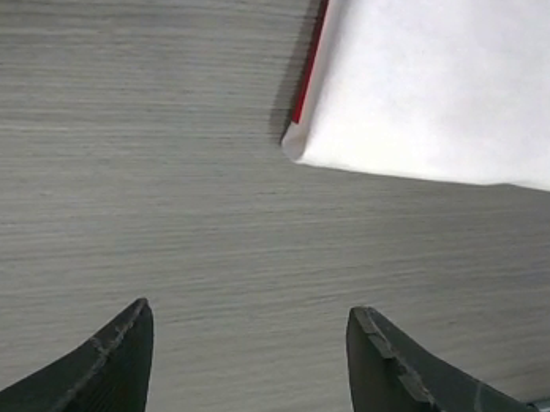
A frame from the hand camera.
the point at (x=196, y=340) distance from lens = 32.6 cm.
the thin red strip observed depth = 27.0 cm.
